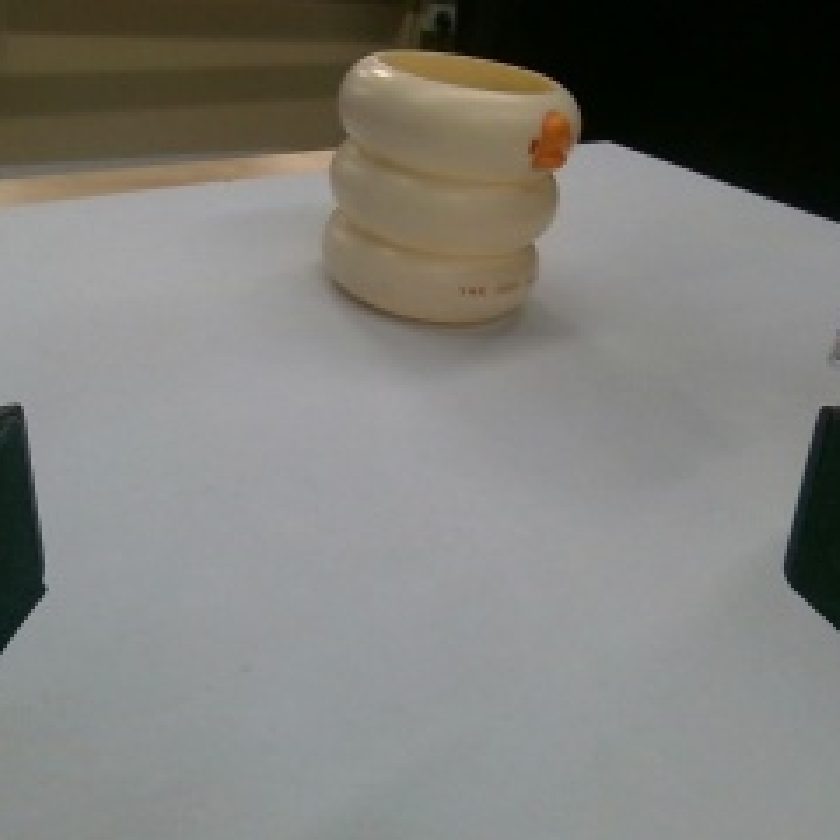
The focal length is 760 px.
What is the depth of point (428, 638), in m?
0.195
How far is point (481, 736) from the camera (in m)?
0.174
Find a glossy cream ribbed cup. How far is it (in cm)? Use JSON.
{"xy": [460, 124], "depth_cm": 28.7}
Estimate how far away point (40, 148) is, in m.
1.474
